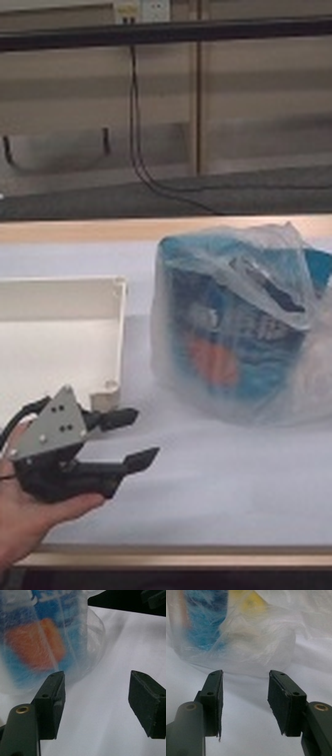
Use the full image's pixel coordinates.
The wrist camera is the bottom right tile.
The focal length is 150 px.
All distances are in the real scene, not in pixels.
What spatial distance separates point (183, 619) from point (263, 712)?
19.4 cm

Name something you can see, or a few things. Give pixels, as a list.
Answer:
- bag (232, 628)

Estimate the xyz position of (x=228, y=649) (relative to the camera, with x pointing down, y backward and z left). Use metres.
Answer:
(-0.040, -0.247, 0.034)

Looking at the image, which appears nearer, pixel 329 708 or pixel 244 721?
pixel 329 708

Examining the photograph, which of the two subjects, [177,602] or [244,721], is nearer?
[244,721]

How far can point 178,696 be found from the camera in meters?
0.199

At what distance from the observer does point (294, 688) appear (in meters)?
0.081

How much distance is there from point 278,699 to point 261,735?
0.099 m

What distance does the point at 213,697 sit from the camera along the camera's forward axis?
0.237 feet

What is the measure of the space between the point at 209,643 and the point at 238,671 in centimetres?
7.1

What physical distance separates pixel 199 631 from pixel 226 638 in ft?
0.154

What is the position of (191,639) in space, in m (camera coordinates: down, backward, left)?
(-0.057, -0.247, 0.097)

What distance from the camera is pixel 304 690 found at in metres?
0.220

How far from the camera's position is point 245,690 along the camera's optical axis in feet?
0.703

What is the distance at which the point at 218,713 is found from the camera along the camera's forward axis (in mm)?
75

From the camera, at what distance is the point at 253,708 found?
194 millimetres

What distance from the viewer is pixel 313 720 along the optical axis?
0.065 metres
